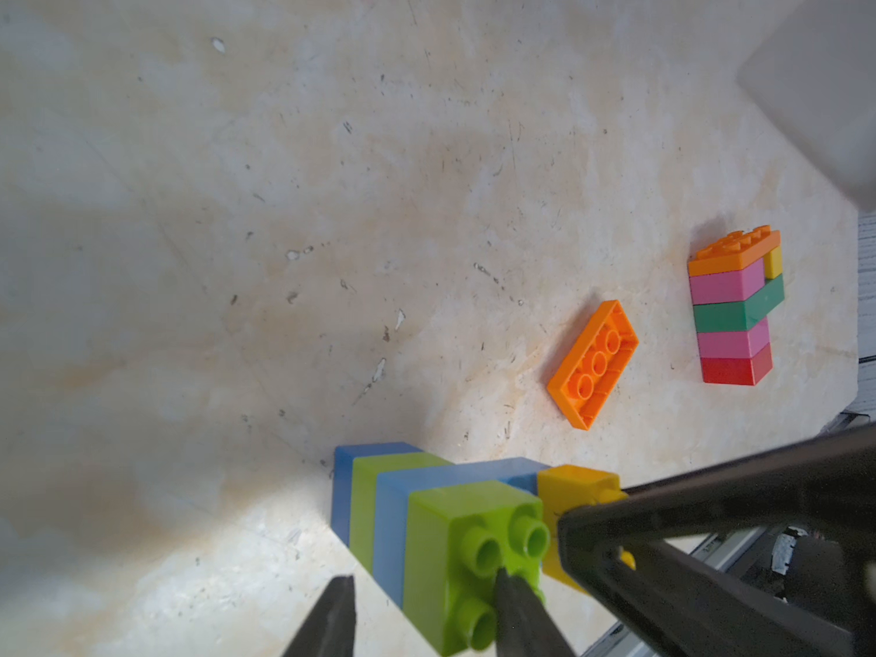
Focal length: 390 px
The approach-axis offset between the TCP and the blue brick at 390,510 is 0.6 inches.
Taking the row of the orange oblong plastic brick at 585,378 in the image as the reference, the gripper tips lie below it.
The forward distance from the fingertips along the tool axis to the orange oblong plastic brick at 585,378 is 4.8 inches.
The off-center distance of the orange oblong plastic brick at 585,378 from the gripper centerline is 3.6 inches to the right.
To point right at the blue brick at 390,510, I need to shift 0.2 inches to the left and 0.3 inches up.
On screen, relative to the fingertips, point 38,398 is higher.
